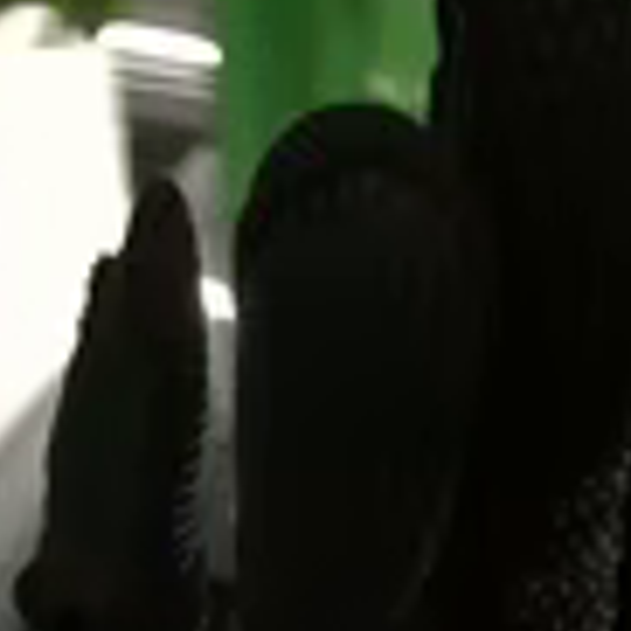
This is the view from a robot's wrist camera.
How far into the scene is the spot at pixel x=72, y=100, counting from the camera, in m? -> Estimated at 3.39 m.
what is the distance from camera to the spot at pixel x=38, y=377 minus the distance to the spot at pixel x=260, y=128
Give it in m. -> The spot at pixel x=38, y=377 is 1.95 m farther back.
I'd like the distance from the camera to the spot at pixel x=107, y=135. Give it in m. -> 3.62 m.
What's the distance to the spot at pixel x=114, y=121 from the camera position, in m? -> 3.64 m or so.
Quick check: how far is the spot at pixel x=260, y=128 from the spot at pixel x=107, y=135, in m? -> Just about 2.34 m.
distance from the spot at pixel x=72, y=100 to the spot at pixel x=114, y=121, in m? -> 0.27 m
